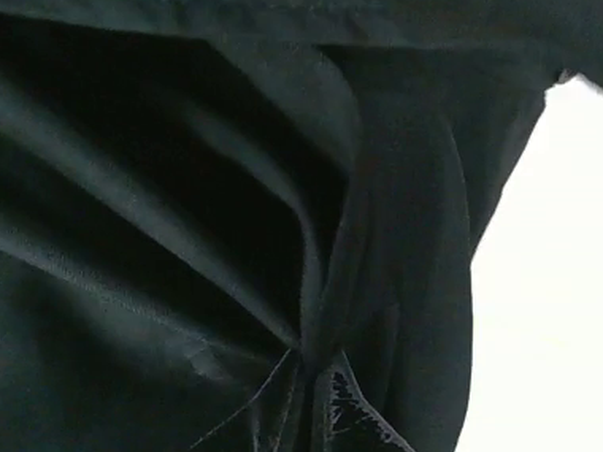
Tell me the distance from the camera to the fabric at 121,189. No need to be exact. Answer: 179 mm.
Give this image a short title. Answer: Close-up of gathered dark cloth
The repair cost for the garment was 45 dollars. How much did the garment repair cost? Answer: 45 dollars
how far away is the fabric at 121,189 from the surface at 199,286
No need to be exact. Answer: 37 mm.
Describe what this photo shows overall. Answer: A close-up view is mostly filled with dark, nearly black cloth that hangs in folds. The folds gather together near the bottom of the picture. A bright white area shows along the right side.
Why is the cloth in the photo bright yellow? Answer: The cloth isn't bright yellow; it is very dark, close to black.
